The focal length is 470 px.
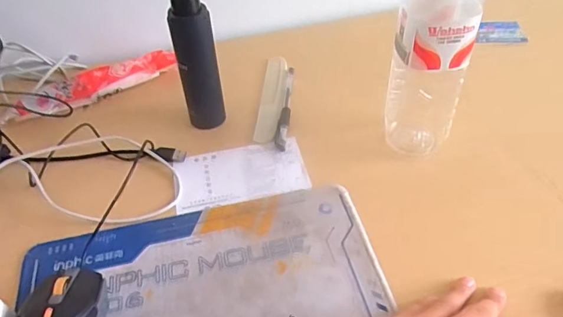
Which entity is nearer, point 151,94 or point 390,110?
point 390,110

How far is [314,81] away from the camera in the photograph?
22.81 inches

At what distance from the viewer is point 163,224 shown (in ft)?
1.43

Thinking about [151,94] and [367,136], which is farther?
[151,94]

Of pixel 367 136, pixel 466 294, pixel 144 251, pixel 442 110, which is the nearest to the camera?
pixel 466 294

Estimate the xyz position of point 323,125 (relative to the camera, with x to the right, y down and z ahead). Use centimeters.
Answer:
(4.7, -3.7, 52.5)

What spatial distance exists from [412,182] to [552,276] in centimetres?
14.7

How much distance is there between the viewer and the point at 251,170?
18.94 inches

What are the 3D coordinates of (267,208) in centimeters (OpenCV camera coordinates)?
(-1.4, 4.7, 44.0)

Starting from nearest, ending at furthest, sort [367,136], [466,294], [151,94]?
[466,294], [367,136], [151,94]

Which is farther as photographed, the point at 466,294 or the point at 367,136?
the point at 367,136

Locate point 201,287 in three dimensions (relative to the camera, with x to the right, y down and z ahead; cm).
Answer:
(-6.6, 10.6, 38.8)

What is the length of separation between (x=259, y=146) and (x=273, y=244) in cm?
12.9

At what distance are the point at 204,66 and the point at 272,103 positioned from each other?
102 millimetres

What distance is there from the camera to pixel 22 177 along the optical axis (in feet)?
1.54

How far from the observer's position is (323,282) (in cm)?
38.3

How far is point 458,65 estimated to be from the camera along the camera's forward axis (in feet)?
1.34

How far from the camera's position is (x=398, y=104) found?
0.48 m

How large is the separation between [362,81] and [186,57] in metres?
0.22

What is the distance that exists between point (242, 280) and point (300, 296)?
0.05 m

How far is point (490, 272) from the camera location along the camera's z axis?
402 mm

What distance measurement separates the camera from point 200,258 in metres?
0.41

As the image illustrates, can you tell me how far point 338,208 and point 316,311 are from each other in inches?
4.07
